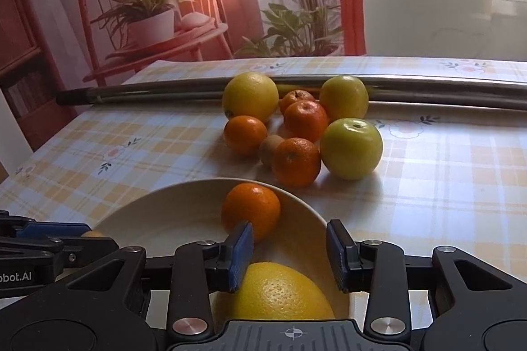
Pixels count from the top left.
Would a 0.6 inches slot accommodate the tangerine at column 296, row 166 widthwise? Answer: no
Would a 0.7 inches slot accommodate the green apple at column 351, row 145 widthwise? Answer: no
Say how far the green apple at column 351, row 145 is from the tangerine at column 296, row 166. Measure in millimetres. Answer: approx. 42 millimetres
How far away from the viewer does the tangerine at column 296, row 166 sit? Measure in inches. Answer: approx. 9.6 inches
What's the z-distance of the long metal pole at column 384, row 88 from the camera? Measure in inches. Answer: approx. 12.7 inches
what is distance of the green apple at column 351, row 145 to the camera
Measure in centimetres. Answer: approx. 23.3 centimetres
